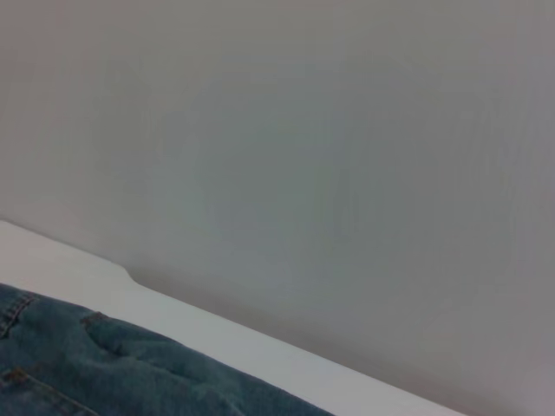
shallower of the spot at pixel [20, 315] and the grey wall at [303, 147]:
The spot at pixel [20, 315]
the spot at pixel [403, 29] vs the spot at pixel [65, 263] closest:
The spot at pixel [403, 29]
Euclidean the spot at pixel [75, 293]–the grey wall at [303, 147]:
22.4 cm
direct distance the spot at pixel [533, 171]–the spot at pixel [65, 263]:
40.9 cm
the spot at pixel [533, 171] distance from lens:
32.7 cm
